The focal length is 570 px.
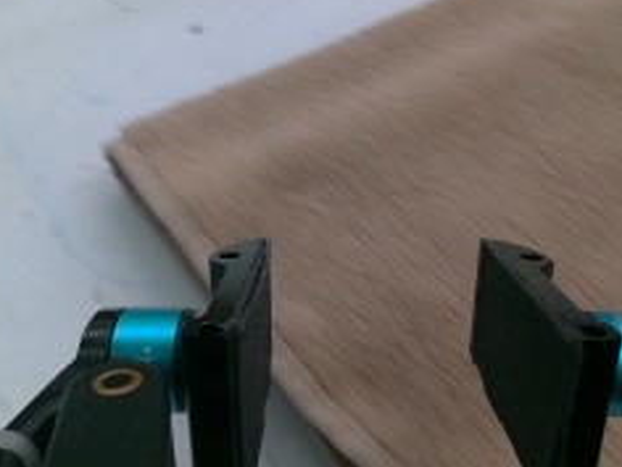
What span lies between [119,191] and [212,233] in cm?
4.3

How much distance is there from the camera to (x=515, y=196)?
19.8 centimetres

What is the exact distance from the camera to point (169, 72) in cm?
23.7

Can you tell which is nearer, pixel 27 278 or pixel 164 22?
pixel 27 278

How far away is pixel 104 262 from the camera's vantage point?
0.588 feet

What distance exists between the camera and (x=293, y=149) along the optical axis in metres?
0.202

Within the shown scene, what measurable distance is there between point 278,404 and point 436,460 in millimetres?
43

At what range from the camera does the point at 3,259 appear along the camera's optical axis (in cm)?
17.8

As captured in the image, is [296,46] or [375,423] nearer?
[375,423]

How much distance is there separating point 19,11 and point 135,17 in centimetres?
5.1

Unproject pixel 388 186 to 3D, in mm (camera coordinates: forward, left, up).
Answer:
(196, -27, 16)

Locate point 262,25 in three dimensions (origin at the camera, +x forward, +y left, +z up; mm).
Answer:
(260, 22, 93)

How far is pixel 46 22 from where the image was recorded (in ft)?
0.832

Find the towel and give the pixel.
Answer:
(575,141)

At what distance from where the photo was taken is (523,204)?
7.74 inches

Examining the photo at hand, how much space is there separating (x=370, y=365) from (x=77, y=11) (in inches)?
8.15

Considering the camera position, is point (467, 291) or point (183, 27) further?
point (183, 27)

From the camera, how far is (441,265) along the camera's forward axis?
0.179 metres
